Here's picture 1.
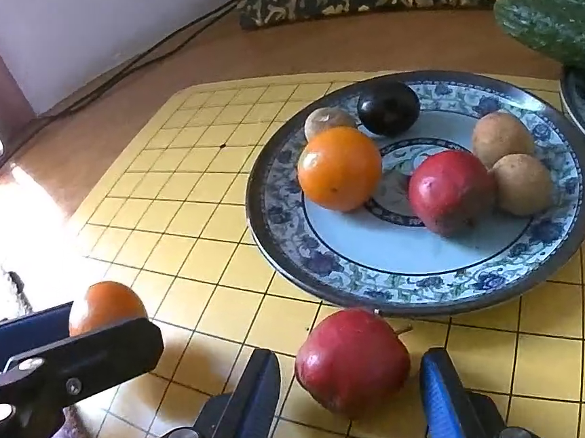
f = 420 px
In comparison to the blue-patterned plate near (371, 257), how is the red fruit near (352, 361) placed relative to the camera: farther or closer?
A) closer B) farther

A)

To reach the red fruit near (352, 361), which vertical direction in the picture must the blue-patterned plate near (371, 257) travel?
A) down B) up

A)

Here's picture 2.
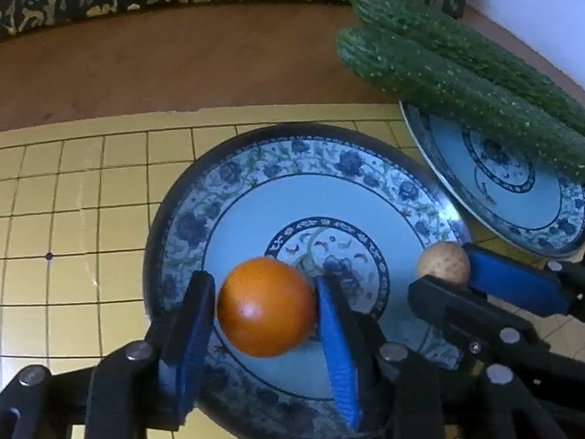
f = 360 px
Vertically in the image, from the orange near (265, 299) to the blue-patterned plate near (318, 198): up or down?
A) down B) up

B)

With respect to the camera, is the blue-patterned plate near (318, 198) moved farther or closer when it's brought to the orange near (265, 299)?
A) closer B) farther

A)

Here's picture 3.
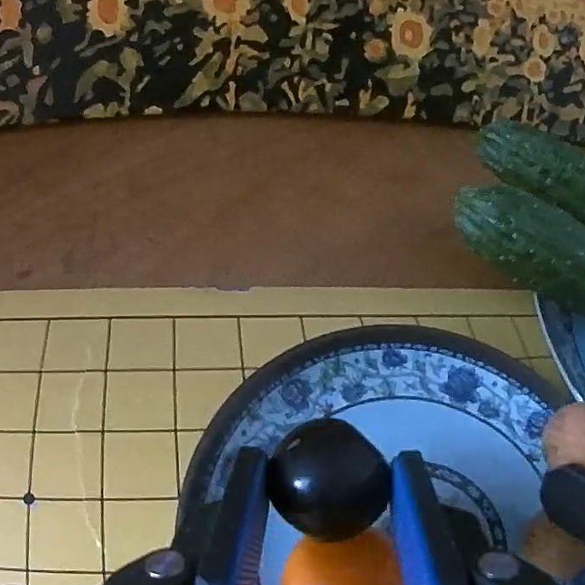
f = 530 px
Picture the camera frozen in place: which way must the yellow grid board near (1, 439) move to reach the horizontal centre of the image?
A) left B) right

B)

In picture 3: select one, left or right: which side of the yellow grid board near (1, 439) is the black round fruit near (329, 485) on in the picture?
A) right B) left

A)

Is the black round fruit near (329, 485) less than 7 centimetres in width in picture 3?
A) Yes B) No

A)

